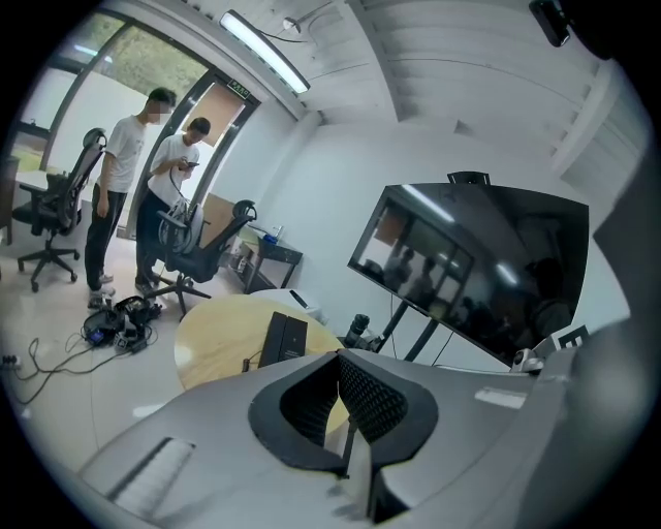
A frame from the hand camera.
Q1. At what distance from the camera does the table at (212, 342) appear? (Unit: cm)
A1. I'd estimate 31 centimetres.

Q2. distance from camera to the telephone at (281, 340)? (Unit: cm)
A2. About 38 centimetres from the camera.

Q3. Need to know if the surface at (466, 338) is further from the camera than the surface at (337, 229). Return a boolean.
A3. False

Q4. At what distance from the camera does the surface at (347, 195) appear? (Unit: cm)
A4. About 141 centimetres.

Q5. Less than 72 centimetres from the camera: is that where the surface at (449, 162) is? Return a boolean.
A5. False

